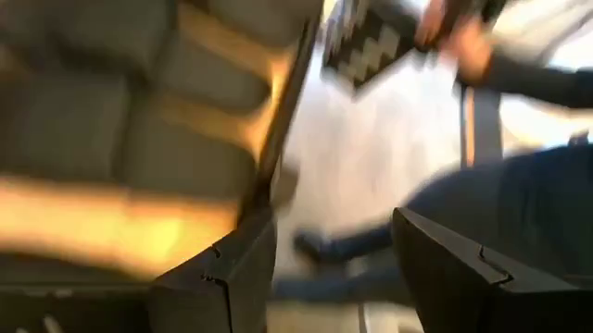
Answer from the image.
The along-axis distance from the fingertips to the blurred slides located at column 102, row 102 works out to 15.2 cm.
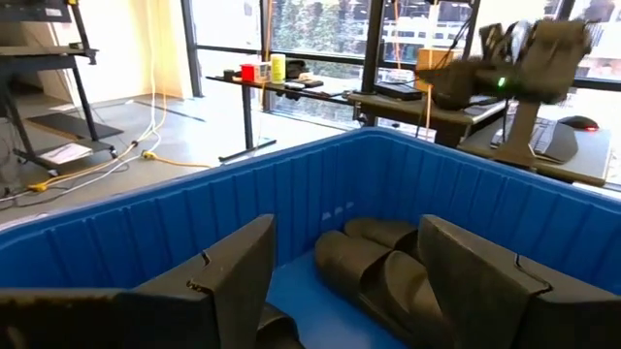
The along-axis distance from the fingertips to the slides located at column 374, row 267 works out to 27.2 cm.
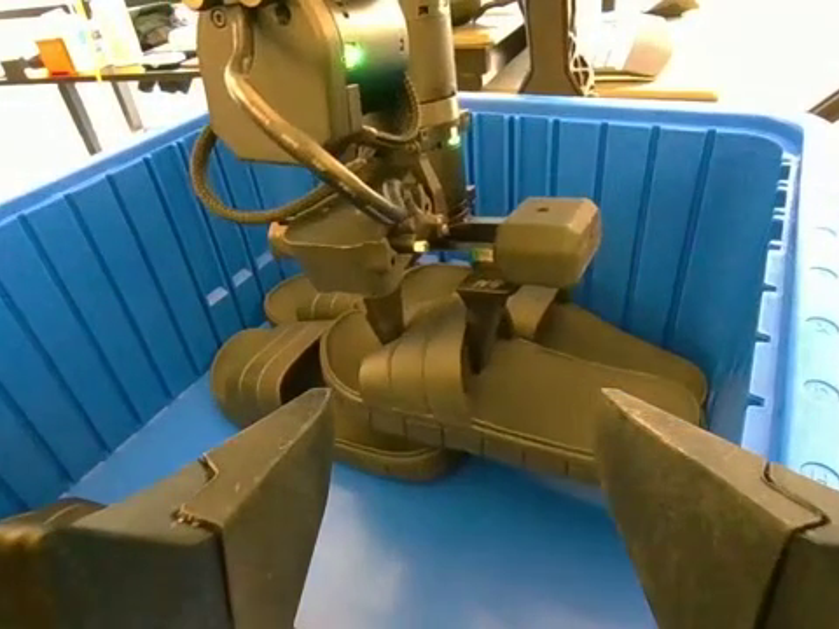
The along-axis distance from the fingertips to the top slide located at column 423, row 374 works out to 16.9 cm.
